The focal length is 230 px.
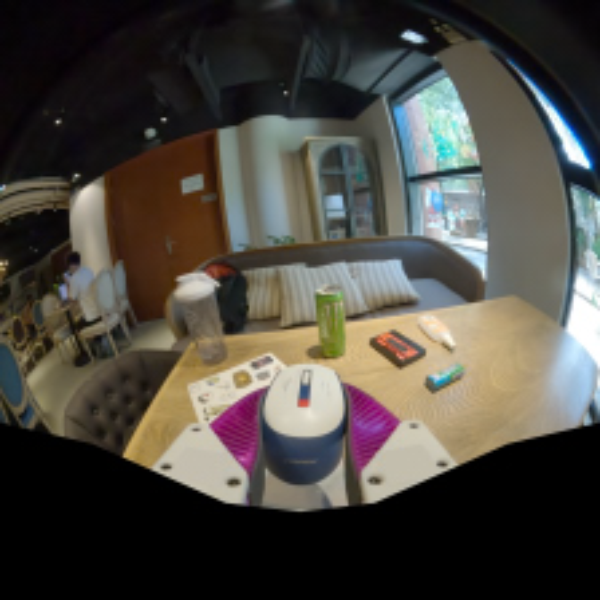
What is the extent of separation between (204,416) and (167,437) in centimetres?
8.9

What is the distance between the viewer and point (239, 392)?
0.429 metres

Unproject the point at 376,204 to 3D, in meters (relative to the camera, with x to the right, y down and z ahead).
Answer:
(0.923, -1.150, 2.589)

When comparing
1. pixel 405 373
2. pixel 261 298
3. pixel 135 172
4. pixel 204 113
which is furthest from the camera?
pixel 135 172

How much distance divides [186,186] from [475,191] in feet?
10.581

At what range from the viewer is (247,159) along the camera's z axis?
2505 mm

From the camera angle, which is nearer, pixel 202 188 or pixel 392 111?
pixel 392 111

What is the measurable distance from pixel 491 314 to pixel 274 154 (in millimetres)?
2853

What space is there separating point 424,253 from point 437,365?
4.186 ft

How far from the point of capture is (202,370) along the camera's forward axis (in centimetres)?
50.6

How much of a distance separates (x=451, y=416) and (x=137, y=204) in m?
3.705

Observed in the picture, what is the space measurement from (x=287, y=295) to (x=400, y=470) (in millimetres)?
1221

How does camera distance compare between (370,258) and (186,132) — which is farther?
(186,132)

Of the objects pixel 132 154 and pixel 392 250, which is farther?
pixel 132 154

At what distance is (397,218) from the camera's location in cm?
232.1

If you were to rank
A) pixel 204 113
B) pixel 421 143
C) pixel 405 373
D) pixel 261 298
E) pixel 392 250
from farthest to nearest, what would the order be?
1. pixel 204 113
2. pixel 421 143
3. pixel 392 250
4. pixel 261 298
5. pixel 405 373

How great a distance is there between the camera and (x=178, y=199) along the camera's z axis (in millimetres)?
2617

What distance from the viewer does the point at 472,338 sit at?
0.461m

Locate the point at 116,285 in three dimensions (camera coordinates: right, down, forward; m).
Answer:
(-2.339, -0.180, 2.282)

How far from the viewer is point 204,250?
2891mm

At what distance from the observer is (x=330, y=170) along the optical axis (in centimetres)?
235.5

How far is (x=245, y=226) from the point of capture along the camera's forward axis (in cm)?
281.8

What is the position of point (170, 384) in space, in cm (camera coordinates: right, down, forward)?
(-30.5, 19.9, 46.1)
